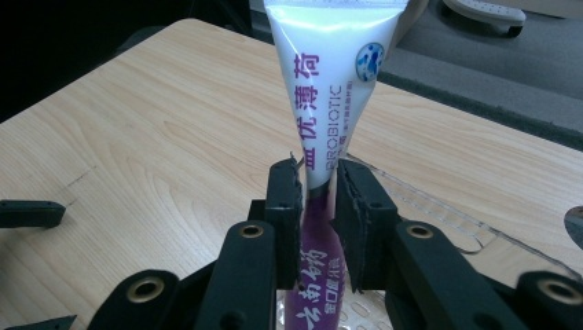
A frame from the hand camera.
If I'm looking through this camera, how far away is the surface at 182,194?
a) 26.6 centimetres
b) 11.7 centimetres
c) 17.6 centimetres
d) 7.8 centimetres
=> a)
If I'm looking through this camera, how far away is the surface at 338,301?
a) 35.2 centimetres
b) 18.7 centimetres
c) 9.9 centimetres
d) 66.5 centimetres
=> c)
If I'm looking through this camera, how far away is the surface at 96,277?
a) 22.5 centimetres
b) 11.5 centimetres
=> a)
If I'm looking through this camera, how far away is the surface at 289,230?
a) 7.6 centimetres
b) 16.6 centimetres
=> a)
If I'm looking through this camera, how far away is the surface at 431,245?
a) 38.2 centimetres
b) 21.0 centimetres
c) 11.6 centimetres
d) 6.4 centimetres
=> d)
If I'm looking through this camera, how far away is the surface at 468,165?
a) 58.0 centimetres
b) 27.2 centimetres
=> b)
